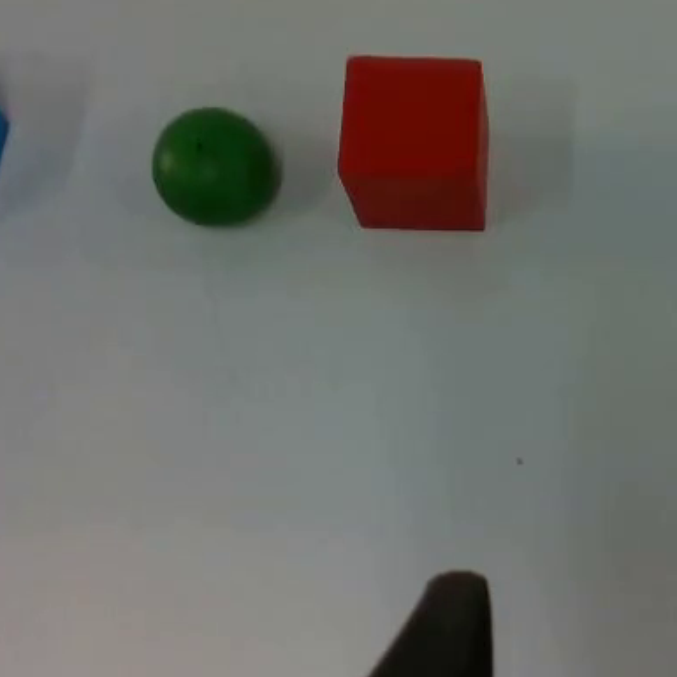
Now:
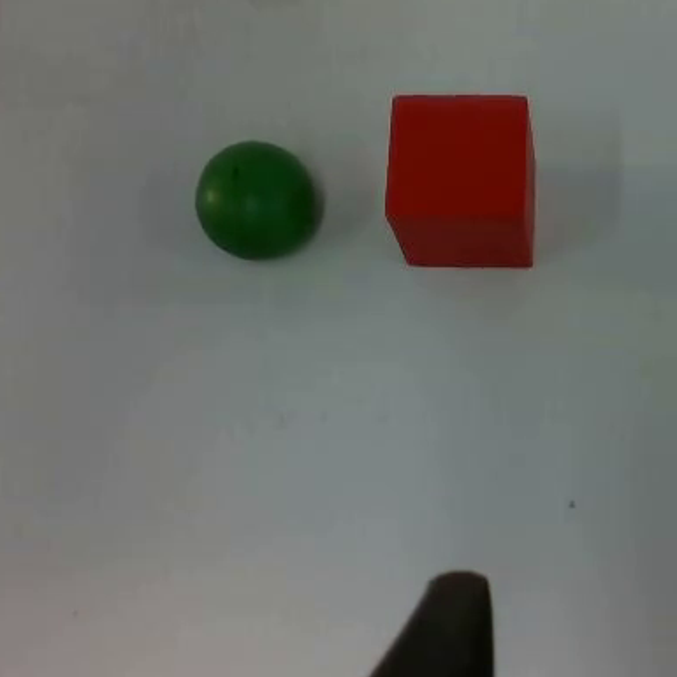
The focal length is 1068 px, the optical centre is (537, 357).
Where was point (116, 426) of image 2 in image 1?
[75, 391]
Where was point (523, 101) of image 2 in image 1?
[477, 65]
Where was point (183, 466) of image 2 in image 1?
[142, 430]
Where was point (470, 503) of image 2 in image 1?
[428, 462]
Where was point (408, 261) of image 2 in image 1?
[362, 222]
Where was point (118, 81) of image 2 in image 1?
[72, 51]
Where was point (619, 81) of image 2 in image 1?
[572, 49]
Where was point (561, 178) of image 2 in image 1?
[516, 144]
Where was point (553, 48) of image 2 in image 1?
[506, 17]
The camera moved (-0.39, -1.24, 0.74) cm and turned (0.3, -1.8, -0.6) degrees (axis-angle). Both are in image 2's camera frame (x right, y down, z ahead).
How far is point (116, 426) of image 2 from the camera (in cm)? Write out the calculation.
Match in image 1: (75, 391)
Lens distortion: small
With the camera's turn undone = (75, 391) rotated by (-0.3, 1.8, 0.6) degrees = (114, 392)
Shift in y = 392 − 426 = -34 px
Pixels from centre = 392 − 357 = 35 px
Depth = (focal length × move down − pixels from centre × move ahead) / shift = (1068 × (-1.24) − 35 × 0.74) / (-34) = (-1324.32 − 25.9) / (-34) = -1350.22 / (-34) = 39.7 cm
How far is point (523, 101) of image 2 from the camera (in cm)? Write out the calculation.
Match in image 1: (477, 65)
Lens distortion: small
With the camera's turn undone = (477, 65) rotated by (-0.3, 1.8, 0.6) degrees = (514, 71)
Shift in y = 71 − 101 = -30 px
Pixels from centre = 71 − 357 = -286 px
Depth = (focal length × move down − pixels from centre × move ahead) / shift = (1068 × (-1.24) − (-286) × 0.74) / (-30) = (-1324.32 − (-211.64)) / (-30) = -1112.68 / (-30) = 37.1 cm
